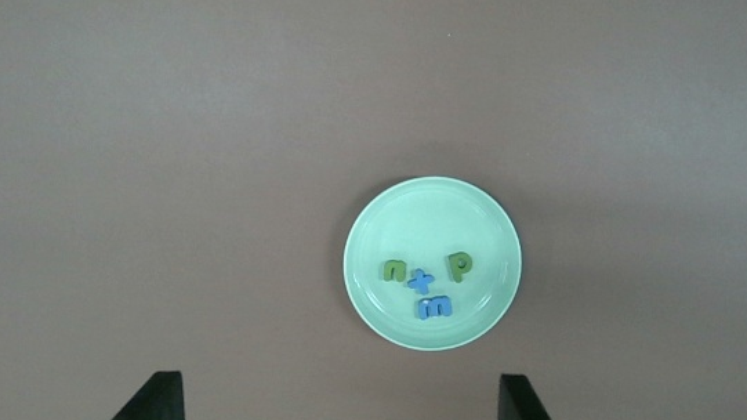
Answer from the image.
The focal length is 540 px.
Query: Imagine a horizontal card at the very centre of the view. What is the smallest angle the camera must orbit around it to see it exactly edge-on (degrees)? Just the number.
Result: 82
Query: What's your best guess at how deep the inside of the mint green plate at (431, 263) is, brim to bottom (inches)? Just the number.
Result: 0.9
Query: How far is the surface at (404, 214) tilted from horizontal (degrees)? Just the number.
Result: 2
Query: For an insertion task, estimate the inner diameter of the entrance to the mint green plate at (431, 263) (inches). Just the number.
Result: 7.4
